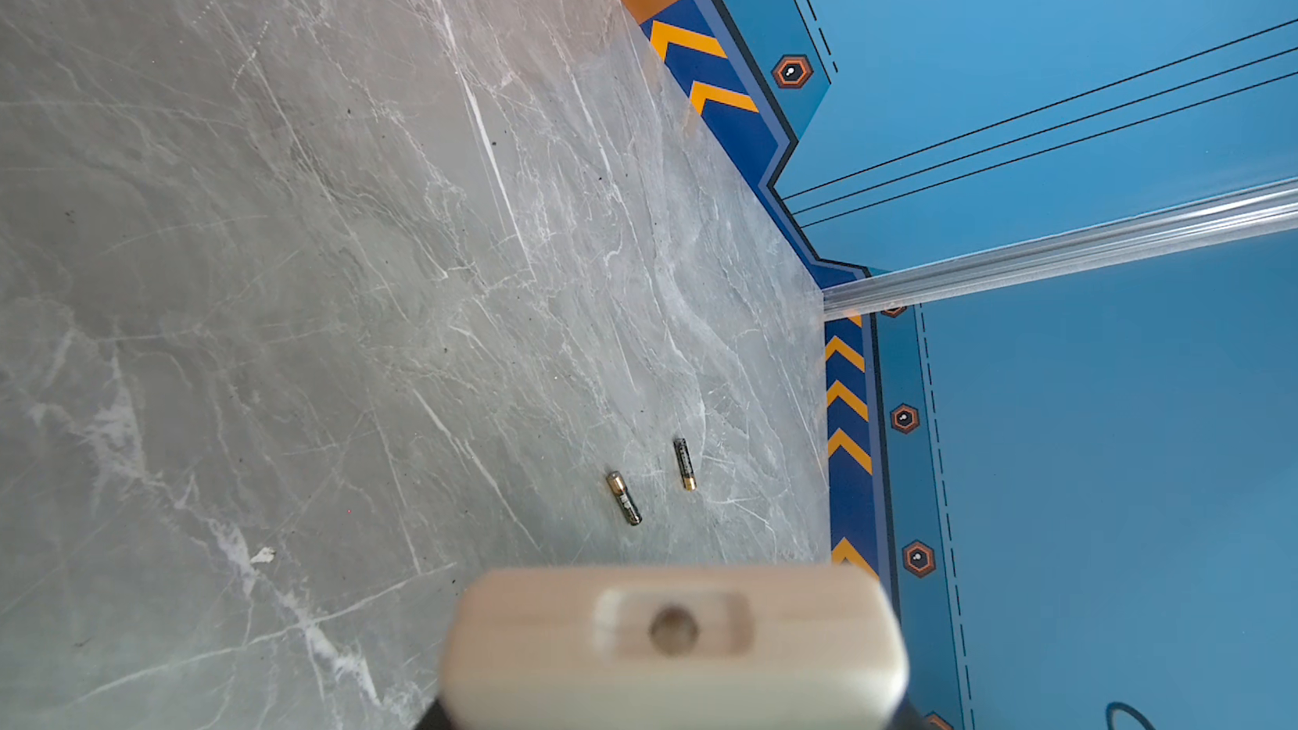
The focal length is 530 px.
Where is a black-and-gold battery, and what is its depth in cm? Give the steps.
Position in the image: (614, 478)
Opposite edges: (610, 472), (637, 524)
Size in the image = √((637 - 610)² + (524 - 472)²) = 59 px
Physical size ≈ 4.5 cm
Distance = focal length · physical size / size in the image = 530 · 4.5 / 59 = 40.4 cm
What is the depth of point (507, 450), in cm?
32.5
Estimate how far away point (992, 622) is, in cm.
68.2
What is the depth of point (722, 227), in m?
0.637
